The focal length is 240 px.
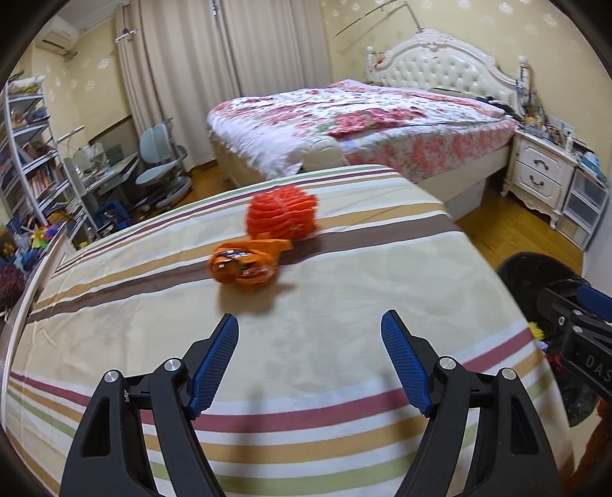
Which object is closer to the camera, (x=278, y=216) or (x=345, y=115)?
(x=278, y=216)

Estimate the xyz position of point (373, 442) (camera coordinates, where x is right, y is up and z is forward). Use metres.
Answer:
(0.034, -0.099, 0.093)

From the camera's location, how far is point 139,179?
1.713 metres

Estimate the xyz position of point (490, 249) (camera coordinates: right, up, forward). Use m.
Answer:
(0.954, 0.041, 0.968)

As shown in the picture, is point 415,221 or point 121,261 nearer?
point 415,221

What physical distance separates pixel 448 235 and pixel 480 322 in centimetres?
9.8

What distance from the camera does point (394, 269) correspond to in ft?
0.595

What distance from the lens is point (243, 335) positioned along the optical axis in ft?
0.512

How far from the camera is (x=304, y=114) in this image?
714 millimetres

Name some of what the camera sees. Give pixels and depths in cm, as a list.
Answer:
- orange wrapper (245, 264): 16.2 cm
- striped bed (344, 291): 17.3 cm

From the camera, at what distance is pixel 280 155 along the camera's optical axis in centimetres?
52.4

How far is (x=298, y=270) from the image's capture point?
0.195 metres

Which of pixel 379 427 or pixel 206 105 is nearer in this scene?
pixel 379 427

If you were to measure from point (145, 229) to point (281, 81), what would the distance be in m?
2.810

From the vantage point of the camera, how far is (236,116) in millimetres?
1056

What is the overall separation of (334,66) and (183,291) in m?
3.413

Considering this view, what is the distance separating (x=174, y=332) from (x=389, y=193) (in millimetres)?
277

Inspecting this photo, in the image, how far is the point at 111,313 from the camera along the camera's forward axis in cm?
18.6
